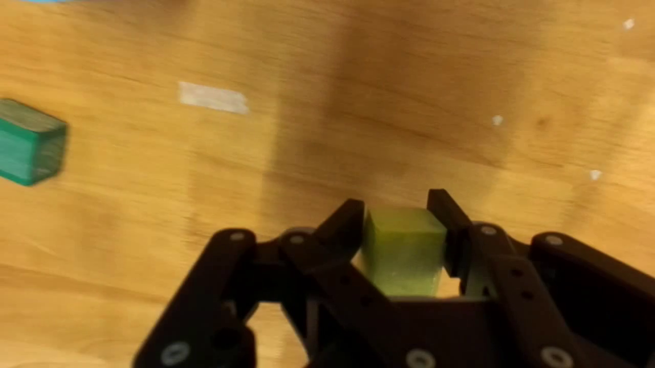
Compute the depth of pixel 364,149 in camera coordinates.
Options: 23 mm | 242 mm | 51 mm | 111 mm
242 mm
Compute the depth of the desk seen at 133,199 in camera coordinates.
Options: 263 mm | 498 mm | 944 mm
263 mm
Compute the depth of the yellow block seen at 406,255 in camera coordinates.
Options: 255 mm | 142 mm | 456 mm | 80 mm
142 mm
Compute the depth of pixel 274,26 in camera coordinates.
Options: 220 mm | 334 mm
220 mm
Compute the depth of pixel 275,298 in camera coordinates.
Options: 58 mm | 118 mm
118 mm
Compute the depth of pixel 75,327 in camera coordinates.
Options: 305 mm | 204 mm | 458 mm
305 mm
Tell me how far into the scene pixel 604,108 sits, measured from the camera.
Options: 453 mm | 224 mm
224 mm
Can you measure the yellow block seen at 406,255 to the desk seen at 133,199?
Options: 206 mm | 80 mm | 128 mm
206 mm
